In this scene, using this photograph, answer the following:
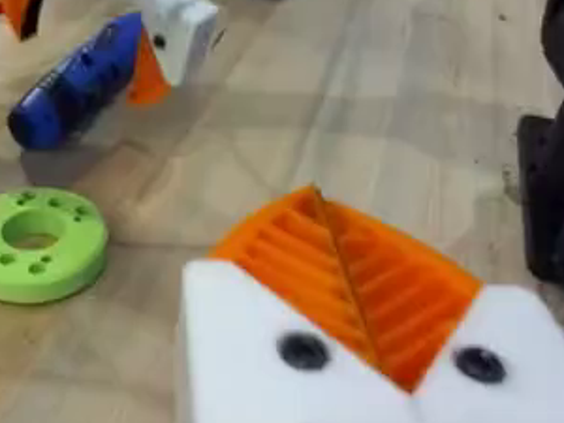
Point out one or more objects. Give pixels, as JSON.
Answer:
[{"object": "lime-green ring disc", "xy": [32, 241]}]

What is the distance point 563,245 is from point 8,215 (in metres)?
0.334

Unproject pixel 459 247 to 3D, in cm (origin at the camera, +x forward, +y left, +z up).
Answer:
(47.0, -11.1, -2.2)

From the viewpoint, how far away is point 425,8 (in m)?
0.808

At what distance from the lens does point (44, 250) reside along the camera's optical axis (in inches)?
14.84

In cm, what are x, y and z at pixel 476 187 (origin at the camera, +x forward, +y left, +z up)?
(52.8, -13.6, 1.8)

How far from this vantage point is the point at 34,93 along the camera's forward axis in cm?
48.5

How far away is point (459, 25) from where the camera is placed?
775 millimetres

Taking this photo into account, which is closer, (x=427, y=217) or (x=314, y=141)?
(x=427, y=217)

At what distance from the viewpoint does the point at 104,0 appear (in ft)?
2.414

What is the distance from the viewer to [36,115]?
470mm

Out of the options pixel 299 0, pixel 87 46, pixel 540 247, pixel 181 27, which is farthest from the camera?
pixel 299 0

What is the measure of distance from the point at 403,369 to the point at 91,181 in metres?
0.375

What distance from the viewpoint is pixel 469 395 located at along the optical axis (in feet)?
0.377

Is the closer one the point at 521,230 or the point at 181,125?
the point at 521,230

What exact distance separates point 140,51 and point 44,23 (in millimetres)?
275

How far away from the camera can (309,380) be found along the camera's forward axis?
0.366 feet

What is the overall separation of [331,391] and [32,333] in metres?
0.286
